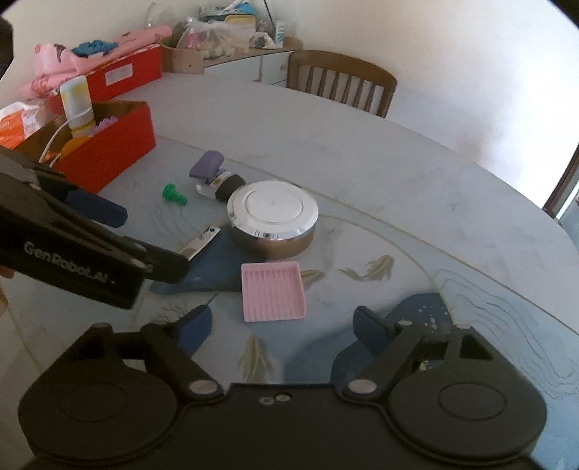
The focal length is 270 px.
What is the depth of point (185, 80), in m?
0.543
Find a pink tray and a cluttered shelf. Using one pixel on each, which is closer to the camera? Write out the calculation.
Pink tray: at (273, 291), depth ~ 18.6 cm
Cluttered shelf: at (231, 32), depth ~ 62.8 cm
Depths: 18.6 < 62.8
Closer to the camera: pink tray
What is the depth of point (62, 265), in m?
0.070
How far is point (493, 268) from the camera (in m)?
0.229
